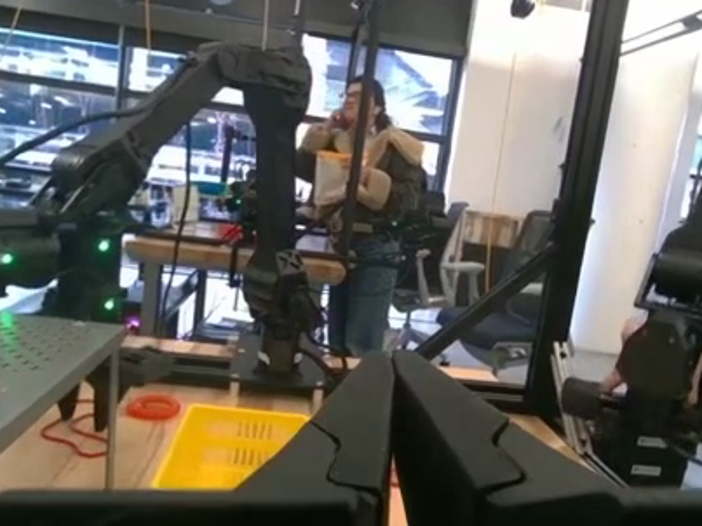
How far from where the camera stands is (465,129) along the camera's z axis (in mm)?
4289

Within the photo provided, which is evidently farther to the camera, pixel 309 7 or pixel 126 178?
pixel 309 7

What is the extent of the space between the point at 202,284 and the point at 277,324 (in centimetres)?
245.8

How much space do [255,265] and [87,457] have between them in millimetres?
296

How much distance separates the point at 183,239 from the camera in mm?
2142

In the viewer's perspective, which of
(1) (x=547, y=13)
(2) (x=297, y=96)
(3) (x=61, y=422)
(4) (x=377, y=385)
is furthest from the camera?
(1) (x=547, y=13)

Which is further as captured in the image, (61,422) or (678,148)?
(678,148)

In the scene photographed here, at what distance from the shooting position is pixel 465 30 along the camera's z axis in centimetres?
432.4

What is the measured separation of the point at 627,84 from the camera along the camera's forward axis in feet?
12.250

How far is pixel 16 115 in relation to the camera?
4.057 meters

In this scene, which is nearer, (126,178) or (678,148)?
(126,178)

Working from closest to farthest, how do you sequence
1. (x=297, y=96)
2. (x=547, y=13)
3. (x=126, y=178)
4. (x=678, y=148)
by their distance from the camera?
(x=126, y=178) → (x=297, y=96) → (x=678, y=148) → (x=547, y=13)

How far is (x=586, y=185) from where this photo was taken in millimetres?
730

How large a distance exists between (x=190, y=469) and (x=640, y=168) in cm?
398.9

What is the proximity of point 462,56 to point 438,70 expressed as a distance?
0.699ft

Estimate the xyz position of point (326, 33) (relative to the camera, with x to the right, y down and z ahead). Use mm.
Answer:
(-178, -1651, 4102)

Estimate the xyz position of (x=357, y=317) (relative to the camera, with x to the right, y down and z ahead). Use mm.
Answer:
(26, 218, 2236)

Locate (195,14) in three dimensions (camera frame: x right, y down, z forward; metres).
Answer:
(-1.102, -1.760, 4.016)

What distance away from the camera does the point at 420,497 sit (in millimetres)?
81

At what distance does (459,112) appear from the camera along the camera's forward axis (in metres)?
4.275

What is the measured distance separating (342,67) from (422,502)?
430.6 cm

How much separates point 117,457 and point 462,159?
4.050 metres

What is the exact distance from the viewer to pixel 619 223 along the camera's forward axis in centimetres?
384.4
